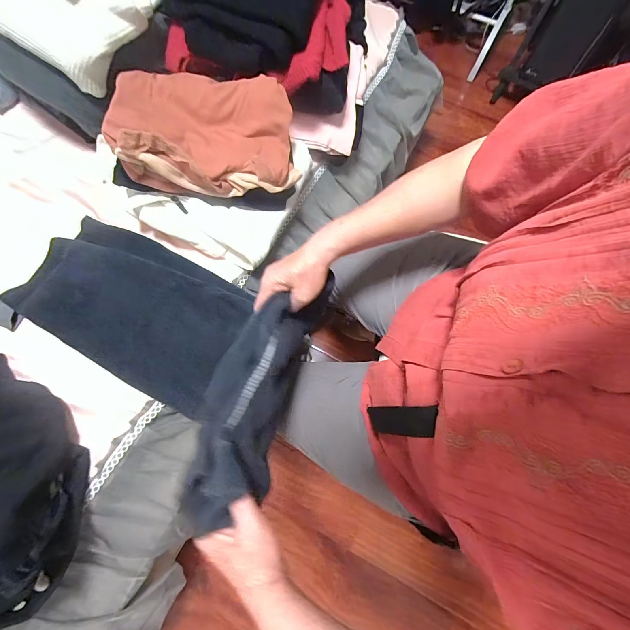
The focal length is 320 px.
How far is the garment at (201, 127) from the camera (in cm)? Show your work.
Edges: (101, 130), (290, 139)
Actual span ≈ 31.0 cm
Apparent span = sqrt((290 - 101)^2 + (139 - 130)^2) = 189 px
Distance from the camera = focal length * actual span / apparent span = 320 * 31.0 / 189 = 52.5 cm
